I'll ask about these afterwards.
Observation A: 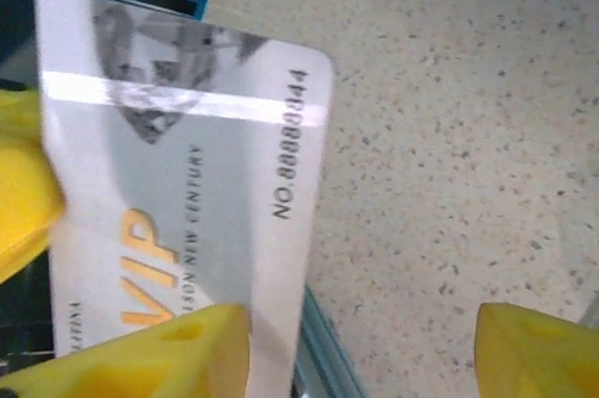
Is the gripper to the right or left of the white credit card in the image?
right

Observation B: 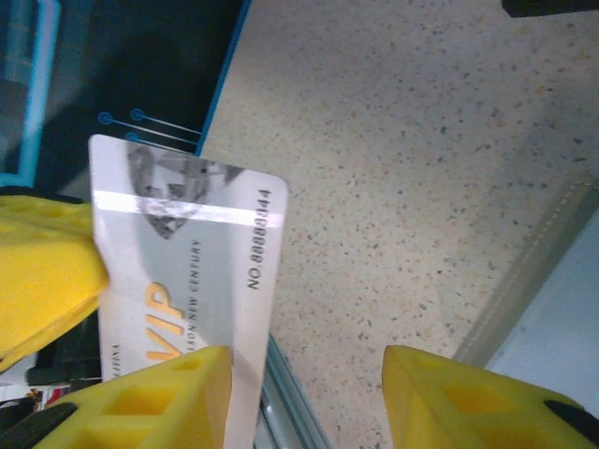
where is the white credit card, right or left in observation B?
left

